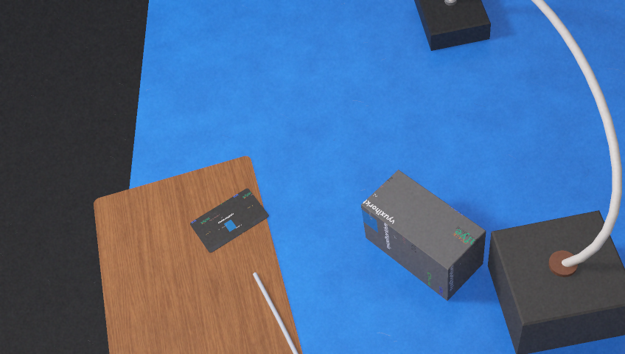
the card seen at (228, 220) or the box seen at (424, 234) farther away ... The card
the spot at (621, 218) depth estimate ... 0.898 m
the spot at (542, 247) depth ... 0.802 m
the spot at (606, 237) depth value ... 0.745 m
lens-to-spot at (495, 217) distance ... 0.920 m
